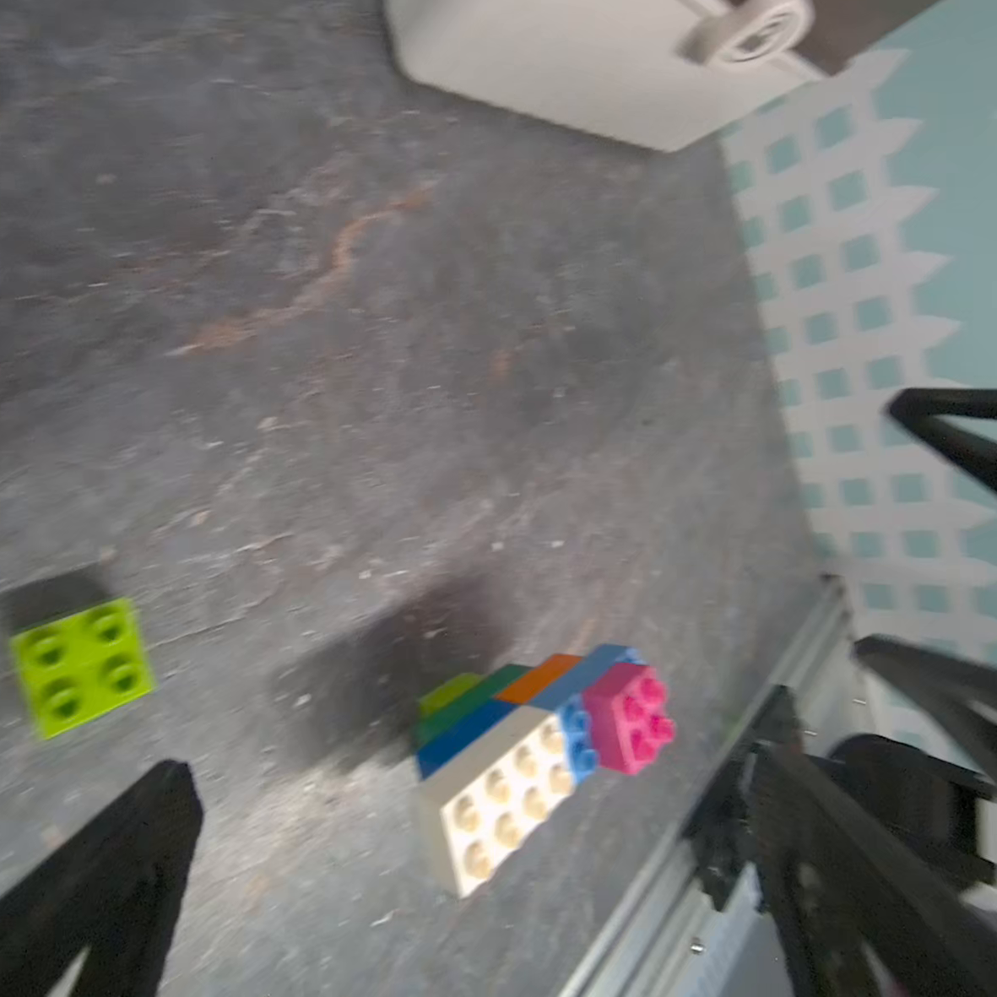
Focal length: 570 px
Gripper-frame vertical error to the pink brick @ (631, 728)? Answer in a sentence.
For the arm to point straight at the pink brick @ (631, 728), its up/down shift in the gripper frame is 11.0 centimeters down.

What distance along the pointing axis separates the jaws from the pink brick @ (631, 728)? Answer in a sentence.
To be level with the pink brick @ (631, 728), the gripper must still advance 10.7 centimeters.

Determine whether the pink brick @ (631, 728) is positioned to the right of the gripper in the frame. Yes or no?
Yes.

